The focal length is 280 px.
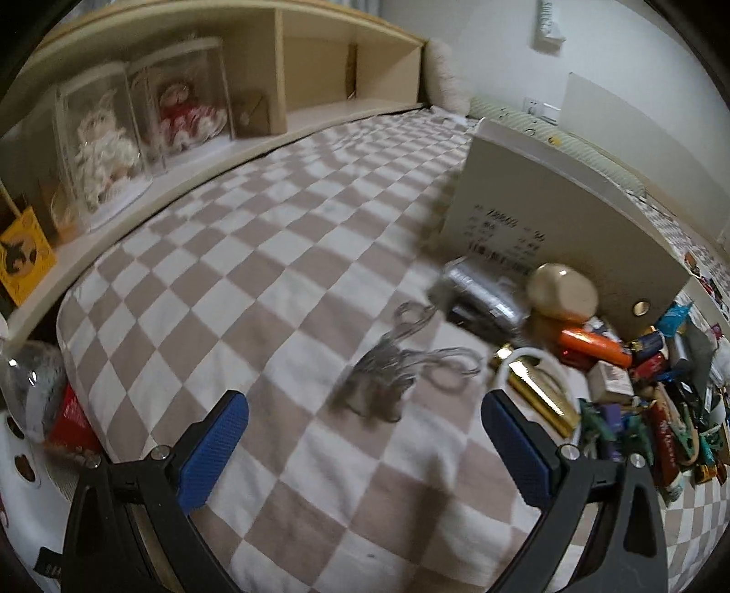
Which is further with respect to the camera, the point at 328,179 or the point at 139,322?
the point at 328,179

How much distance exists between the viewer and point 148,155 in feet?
0.93

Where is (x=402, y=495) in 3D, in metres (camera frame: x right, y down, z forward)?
(0.019, 0.085, 0.111)

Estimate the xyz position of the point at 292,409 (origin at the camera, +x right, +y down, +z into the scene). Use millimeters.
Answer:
(-36, 50, 137)

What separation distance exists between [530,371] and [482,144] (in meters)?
0.17

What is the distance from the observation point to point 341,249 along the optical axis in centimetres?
22.8

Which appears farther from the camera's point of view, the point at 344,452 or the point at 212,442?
the point at 344,452

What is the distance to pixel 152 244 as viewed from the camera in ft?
0.72

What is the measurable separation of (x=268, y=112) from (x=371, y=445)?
49.8cm

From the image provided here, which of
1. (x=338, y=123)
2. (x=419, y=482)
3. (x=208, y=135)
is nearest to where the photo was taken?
(x=419, y=482)

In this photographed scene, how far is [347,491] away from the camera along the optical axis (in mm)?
111

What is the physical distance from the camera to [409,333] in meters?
0.18

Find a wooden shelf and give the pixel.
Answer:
(280, 76)

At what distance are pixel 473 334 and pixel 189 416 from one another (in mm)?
189

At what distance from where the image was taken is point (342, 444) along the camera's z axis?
0.416 feet

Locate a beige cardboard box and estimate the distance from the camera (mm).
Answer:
(538,191), 172 mm

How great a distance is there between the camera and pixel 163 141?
29.2 cm

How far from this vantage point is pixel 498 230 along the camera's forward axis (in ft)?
0.69

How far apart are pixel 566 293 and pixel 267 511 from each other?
0.765 ft
